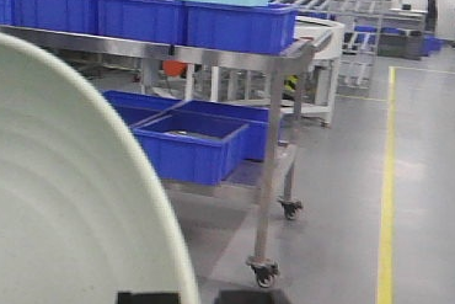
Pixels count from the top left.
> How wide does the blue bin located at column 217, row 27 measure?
approx. 0.12 metres
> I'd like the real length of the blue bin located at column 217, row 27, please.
approx. 0.32 metres
